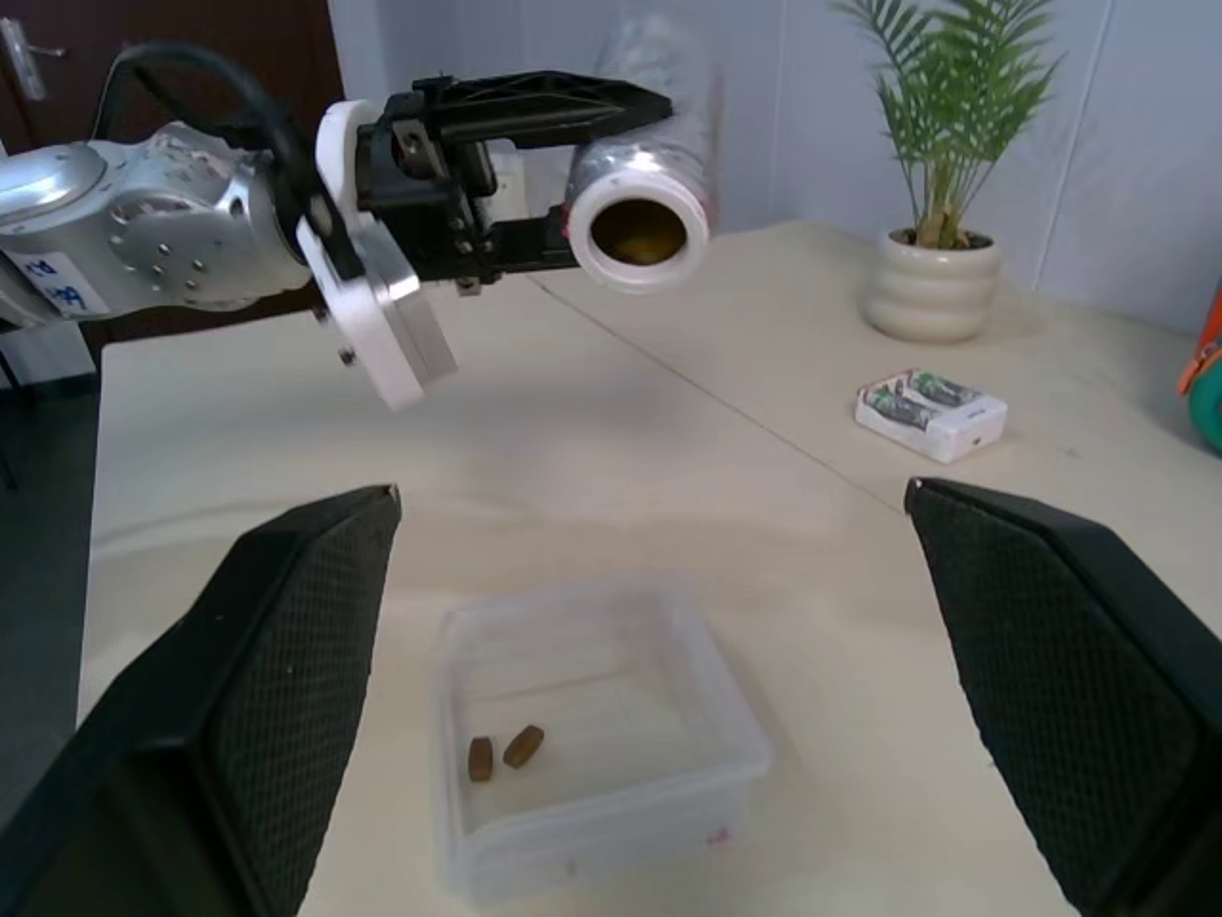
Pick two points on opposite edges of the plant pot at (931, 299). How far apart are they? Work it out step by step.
Actual size ≈ 7.6 cm
Opposite edges: (929, 341), (934, 252)
Apparent size = sqrt((934 - 929)^2 + (341 - 252)^2) = 89 px
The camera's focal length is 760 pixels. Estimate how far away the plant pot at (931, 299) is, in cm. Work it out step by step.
Depth = focal length * actual size / apparent size = 760 * 7.6 / 89 = 64.9 cm
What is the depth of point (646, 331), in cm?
68.9
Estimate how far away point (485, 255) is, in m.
0.305
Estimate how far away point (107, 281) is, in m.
0.286
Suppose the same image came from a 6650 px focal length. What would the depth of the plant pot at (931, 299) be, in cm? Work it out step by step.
Depth = focal length * actual size / apparent size = 6650 * 7.6 / 89 = 567.9 cm
